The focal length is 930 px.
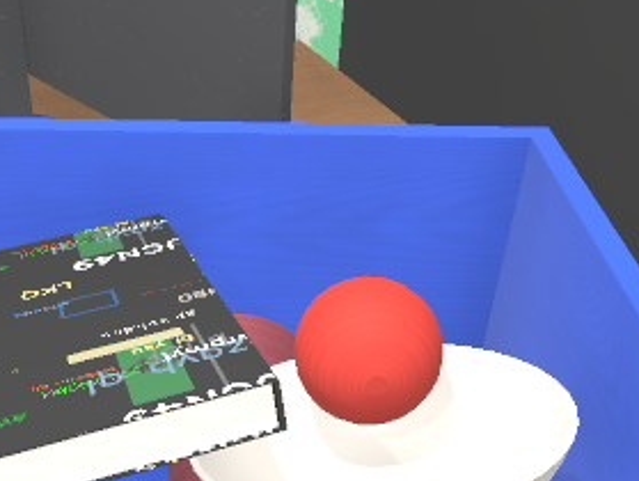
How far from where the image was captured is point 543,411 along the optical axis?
0.396m

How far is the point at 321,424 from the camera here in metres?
0.443

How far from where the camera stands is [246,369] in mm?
311

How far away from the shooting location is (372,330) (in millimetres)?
394

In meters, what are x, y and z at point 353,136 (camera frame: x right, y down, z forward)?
(0.018, -0.054, 0.494)

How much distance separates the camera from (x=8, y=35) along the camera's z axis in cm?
64.9

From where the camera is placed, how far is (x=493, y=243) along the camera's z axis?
540mm

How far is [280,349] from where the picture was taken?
483mm

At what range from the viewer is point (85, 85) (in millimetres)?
630

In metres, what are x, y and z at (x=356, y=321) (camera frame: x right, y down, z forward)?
(0.016, 0.035, 0.396)

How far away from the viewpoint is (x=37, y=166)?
1.590 feet

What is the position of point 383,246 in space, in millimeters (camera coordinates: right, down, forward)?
(36, 4, 533)
